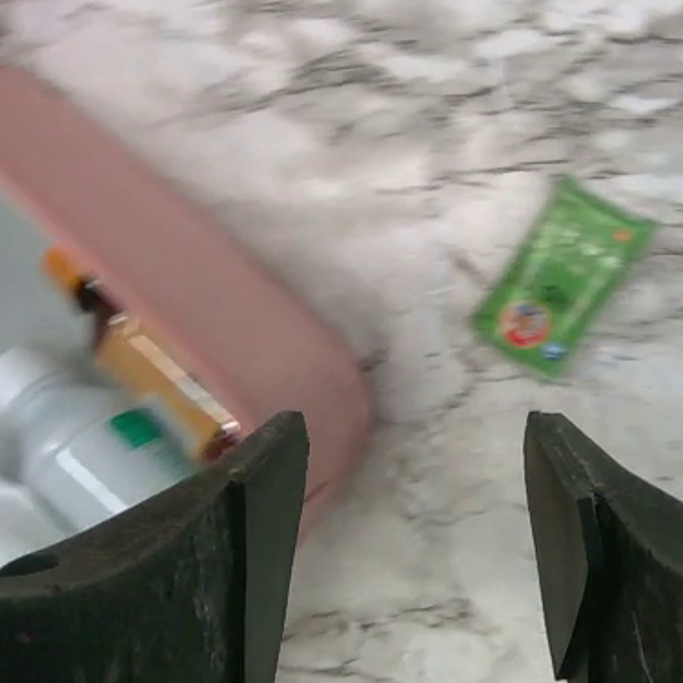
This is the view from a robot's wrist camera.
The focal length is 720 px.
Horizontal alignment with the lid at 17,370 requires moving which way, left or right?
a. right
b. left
b. left
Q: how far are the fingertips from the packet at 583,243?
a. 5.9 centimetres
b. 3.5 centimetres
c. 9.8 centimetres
c. 9.8 centimetres
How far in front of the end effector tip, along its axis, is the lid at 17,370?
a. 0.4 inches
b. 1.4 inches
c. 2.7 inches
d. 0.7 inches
c. 2.7 inches
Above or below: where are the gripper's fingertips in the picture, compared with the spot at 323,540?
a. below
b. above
b. above
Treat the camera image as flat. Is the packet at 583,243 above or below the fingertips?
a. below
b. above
b. above
